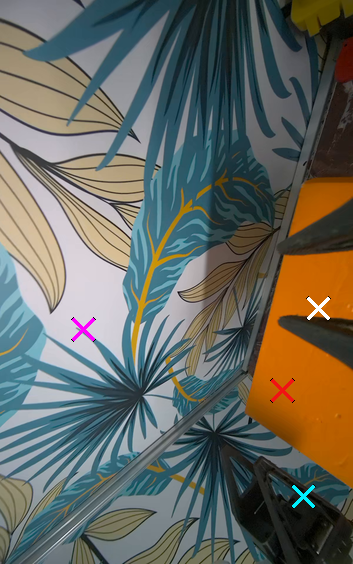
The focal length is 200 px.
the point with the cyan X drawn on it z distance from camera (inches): 8
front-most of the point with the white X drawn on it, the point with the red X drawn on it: point with the white X drawn on it
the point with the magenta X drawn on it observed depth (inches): 14
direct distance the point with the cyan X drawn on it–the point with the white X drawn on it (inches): 8
